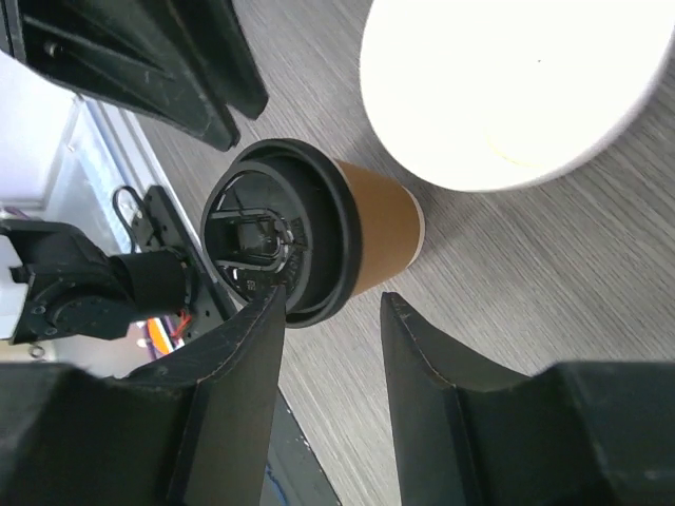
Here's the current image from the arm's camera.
Question: Please report the left/right offset of the black lid seen at [280, 221] from the gripper. (Unit: cm)
Answer: left 2.3

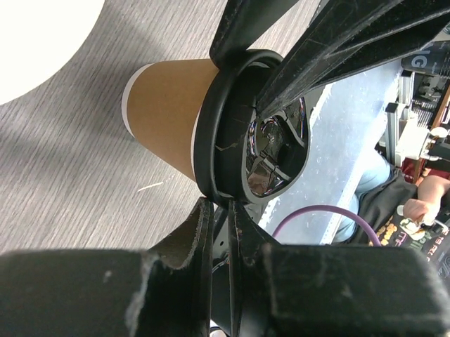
Question: Please report the left/right offset of the tan cup from the gripper. (Unit: cm)
Answer: left 2.9

